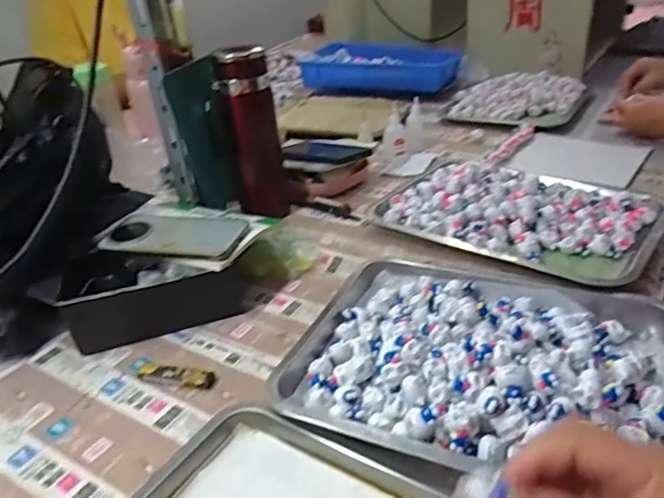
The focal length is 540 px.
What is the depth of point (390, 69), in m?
1.298
